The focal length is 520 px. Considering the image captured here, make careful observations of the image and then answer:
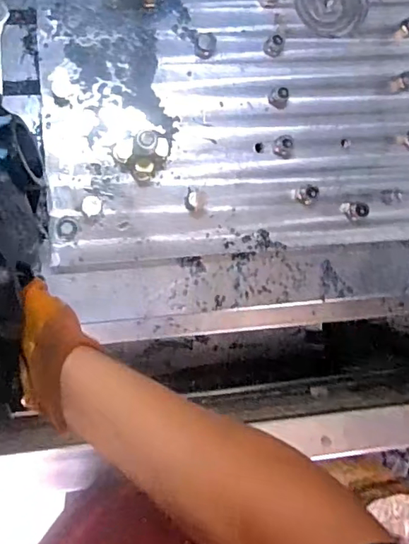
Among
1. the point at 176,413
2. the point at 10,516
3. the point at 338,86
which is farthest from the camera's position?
the point at 10,516

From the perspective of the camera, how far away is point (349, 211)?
744mm

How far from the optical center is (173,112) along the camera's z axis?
27.30 inches

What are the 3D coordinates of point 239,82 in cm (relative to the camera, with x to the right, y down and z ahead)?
(4.9, -26.7, 70.8)

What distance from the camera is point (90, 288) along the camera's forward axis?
0.707 m

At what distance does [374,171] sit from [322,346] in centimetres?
50.8

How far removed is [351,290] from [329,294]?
0.139ft

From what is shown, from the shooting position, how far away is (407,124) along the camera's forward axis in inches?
29.77

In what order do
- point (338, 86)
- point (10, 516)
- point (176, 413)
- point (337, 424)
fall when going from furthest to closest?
point (10, 516) > point (337, 424) > point (338, 86) > point (176, 413)

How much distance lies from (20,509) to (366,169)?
3.999 ft

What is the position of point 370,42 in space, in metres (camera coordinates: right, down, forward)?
(0.248, -0.345, 0.761)

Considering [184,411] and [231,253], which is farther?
[231,253]

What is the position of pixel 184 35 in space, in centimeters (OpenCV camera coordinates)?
(-2.7, -32.9, 68.8)

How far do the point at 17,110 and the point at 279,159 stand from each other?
0.367 m

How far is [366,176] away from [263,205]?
0.515ft

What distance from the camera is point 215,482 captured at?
16.58 inches

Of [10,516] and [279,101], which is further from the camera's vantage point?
[10,516]

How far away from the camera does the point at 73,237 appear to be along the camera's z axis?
674 mm

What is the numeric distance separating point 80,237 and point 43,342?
0.254 m

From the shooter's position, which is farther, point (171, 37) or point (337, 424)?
point (337, 424)

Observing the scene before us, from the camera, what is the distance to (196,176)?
0.708 metres

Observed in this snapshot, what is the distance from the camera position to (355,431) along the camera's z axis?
87.0 centimetres

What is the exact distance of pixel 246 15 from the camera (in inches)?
27.67
